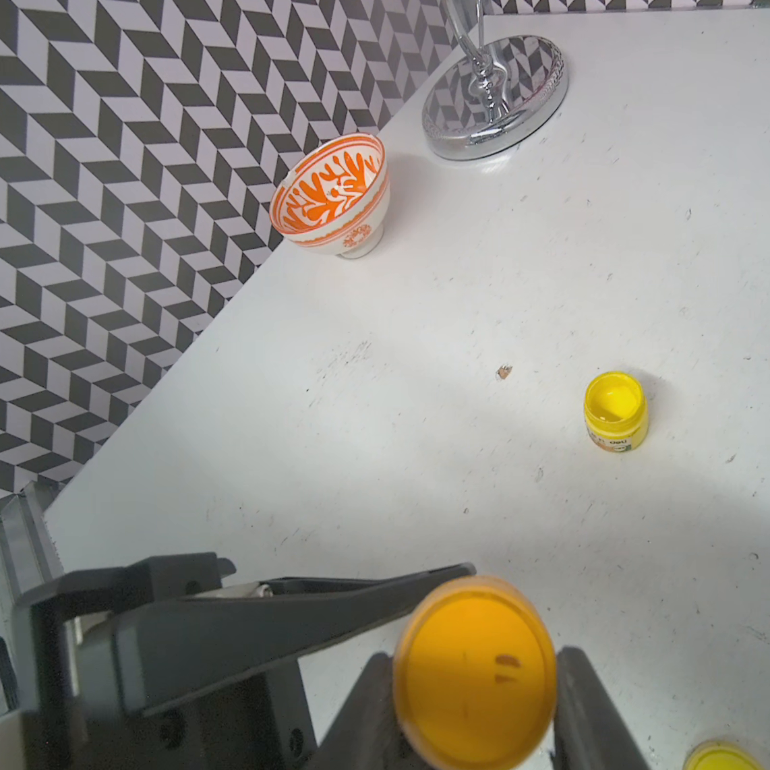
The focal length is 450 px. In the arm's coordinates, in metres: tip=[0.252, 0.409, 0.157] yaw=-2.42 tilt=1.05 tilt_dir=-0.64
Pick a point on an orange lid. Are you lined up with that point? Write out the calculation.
Orange lid: pixel (473, 661)
Going straight down, the gripper lands at: (453, 676)
Error right in the picture ≈ 0.006 m
Error up in the picture ≈ 0.003 m
Picture right, in the arm's axes = (cos(yaw), sin(yaw)) = (cos(-2.42), sin(-2.42)) = (-0.751, -0.661)
Picture up, in the arm's axes = (-sin(yaw), cos(yaw)) = (0.661, -0.751)
Move = error right · picture right + error up · picture up = 0.006 · (-0.751, -0.661) + 0.003 · (0.661, -0.751) = (-0.003, -0.006) m
Target = tip + move = (0.252, 0.409) + (-0.003, -0.006) = (0.249, 0.403) m
Length of the move = √((-0.003)² + (-0.006)²) = 0.007 m
Lined up (within 0.02 m)? 0.007 < 0.02, so yes
